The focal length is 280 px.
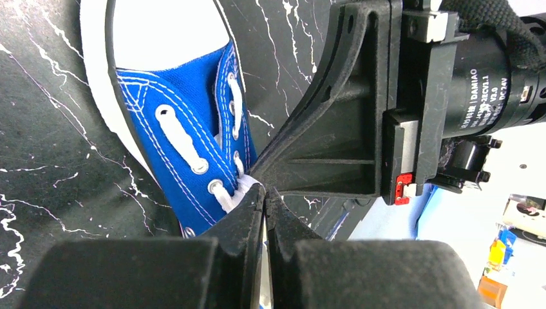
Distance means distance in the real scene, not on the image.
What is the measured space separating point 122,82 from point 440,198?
0.994m

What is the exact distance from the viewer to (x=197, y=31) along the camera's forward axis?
0.146 m

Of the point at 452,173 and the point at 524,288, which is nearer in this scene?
the point at 452,173

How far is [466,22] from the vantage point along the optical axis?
0.443 feet

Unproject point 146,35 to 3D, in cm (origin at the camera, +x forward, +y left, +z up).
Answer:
(12.9, 5.7, 5.7)

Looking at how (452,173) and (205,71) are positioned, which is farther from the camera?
(452,173)

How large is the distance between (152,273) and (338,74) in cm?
12.0

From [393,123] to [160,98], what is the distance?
0.112 meters

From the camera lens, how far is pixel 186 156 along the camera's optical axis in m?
0.151

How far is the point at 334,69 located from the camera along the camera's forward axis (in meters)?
0.136

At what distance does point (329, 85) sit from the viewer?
13.7 cm

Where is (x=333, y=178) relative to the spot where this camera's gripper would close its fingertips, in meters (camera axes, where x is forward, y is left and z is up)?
(0.021, -0.043, 0.005)

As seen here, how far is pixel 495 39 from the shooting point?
13.0 cm

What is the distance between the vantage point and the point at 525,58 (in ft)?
0.418

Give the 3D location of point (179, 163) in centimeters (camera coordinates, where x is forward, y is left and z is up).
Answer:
(15.3, 4.9, -0.4)

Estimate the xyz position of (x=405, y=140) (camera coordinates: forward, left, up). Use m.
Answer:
(0.130, -0.065, 0.008)

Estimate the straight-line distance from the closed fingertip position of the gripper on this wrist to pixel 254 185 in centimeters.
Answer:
0.8

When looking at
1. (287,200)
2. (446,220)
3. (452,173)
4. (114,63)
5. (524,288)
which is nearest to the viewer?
(114,63)

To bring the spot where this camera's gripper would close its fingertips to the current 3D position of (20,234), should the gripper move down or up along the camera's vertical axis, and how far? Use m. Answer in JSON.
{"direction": "down", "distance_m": 0.023}

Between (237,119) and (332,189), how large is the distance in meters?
0.073

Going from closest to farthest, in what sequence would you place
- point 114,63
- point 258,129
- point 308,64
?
point 114,63 → point 258,129 → point 308,64

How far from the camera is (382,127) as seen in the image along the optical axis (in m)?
0.137

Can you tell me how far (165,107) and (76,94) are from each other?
5.3 cm

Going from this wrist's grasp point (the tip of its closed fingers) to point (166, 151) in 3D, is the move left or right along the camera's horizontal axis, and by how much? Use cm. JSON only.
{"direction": "left", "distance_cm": 5.2}

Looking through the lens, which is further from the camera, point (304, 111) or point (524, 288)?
point (524, 288)

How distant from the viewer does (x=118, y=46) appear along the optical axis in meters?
0.127

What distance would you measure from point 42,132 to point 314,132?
14.3 cm
